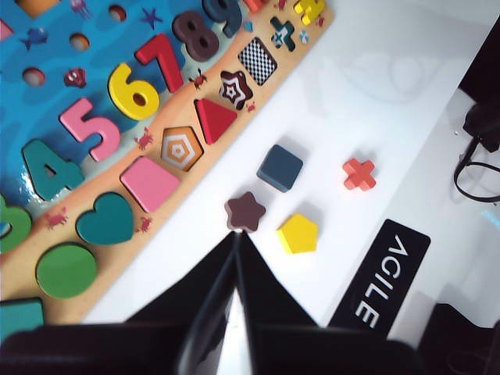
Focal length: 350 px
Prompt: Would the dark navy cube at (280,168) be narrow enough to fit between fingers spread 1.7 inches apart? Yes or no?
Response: yes

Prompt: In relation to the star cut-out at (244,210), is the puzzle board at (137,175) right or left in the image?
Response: left

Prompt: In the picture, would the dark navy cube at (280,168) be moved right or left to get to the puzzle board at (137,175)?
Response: left

